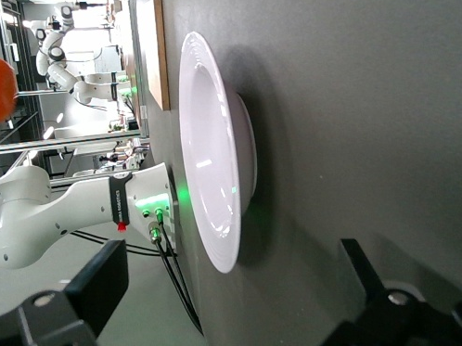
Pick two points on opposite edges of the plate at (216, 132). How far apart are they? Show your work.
Real span ≈ 17.0 cm
Edge pixels: (203, 38), (234, 264)
Span in pixels = √((234 − 203)² + (264 − 38)²) = 228 px
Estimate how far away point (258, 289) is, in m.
0.325
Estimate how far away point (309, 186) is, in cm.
21.4
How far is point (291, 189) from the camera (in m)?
0.237
